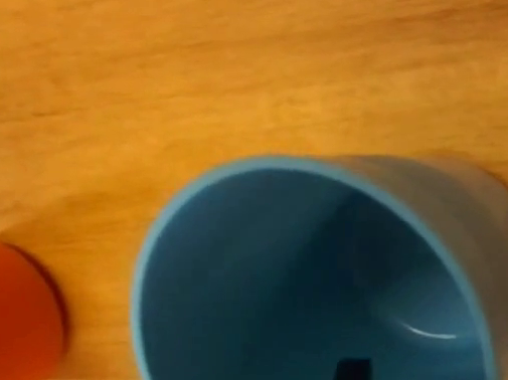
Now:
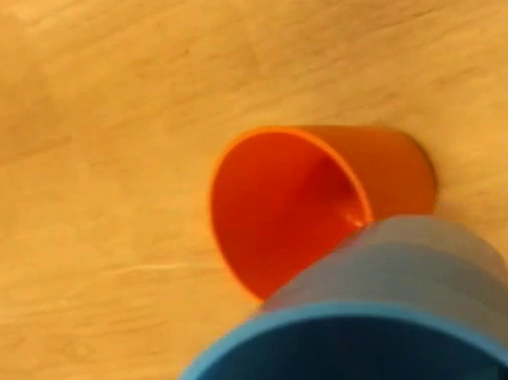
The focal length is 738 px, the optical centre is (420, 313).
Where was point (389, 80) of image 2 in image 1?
[13, 188]
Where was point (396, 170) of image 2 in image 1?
out of view
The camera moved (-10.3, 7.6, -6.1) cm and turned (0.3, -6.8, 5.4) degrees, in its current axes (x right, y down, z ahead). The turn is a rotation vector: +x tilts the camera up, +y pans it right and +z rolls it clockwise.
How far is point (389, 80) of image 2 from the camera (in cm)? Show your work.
Same point in image 1: (13, 188)
Lens distortion: small
Corrected for the turn = (13, 188) rotated by (-0.3, 6.8, -5.4) degrees = (112, 232)
Shift in x = 112 - 389 = -277 px
Pixels from centre = 112 - 420 = -308 px
Depth = (focal length · move right - pixels from centre · move ahead) / shift = (738 · (-10.3) - (-308) · (-6.1)) / (-277) = (-7601.4 - 1878.8) / (-277) = -9480.2 / (-277) = 34.2 cm
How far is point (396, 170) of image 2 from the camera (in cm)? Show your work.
Same point in image 1: out of view, so can't triangulate
Estimated depth ≈ 30.4 cm
